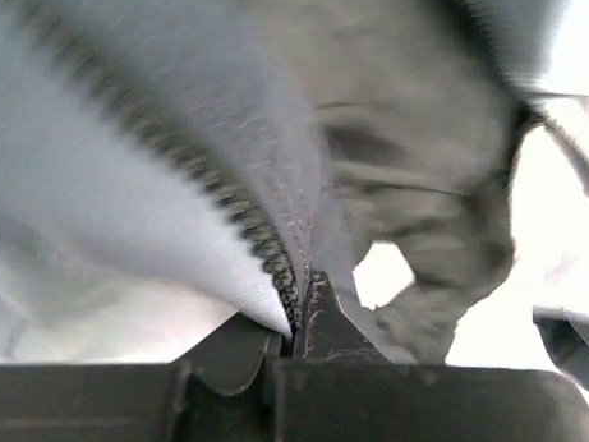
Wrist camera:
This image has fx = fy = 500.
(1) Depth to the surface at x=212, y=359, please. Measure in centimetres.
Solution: 8.1 centimeters.
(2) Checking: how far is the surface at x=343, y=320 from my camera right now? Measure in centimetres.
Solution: 10.0 centimeters.
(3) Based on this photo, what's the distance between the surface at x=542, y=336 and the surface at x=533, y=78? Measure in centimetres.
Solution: 21.8 centimeters.
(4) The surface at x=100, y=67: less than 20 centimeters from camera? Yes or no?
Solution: Yes.
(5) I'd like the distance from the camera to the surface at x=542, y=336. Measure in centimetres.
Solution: 36.0 centimeters.
